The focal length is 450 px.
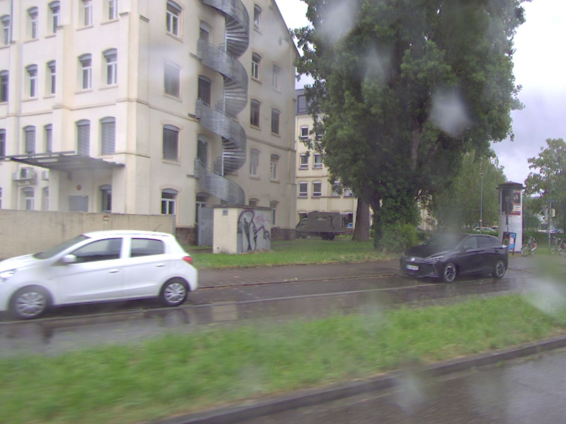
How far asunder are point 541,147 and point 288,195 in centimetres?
2708

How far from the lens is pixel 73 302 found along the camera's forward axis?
30.6ft

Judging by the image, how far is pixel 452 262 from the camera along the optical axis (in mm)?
13615

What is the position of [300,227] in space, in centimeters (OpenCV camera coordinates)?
(217, 182, 5320)

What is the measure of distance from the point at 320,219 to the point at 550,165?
25.0 metres

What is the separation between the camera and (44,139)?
3041cm

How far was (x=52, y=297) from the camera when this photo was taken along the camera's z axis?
858cm

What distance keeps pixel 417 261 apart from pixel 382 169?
24.3 ft

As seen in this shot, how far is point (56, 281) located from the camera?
8578mm

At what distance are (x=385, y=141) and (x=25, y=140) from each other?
23.9m

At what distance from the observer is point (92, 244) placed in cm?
895

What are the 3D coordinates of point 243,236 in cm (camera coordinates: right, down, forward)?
(-187, 114, 2237)

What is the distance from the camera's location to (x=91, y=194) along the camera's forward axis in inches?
1090

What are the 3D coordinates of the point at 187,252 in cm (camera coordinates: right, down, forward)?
(-197, 82, 973)

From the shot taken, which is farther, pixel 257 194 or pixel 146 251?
pixel 257 194

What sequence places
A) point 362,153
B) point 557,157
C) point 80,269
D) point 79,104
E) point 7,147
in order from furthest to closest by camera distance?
1. point 557,157
2. point 7,147
3. point 79,104
4. point 362,153
5. point 80,269

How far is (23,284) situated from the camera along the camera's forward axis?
27.4ft

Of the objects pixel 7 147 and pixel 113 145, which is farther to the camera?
pixel 7 147

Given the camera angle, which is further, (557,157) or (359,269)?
(557,157)

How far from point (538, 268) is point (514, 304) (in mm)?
11724

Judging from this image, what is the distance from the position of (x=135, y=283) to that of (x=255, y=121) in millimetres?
28713

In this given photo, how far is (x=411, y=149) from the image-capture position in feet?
66.6

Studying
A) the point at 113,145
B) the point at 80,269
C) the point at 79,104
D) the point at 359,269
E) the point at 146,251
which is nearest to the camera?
the point at 80,269
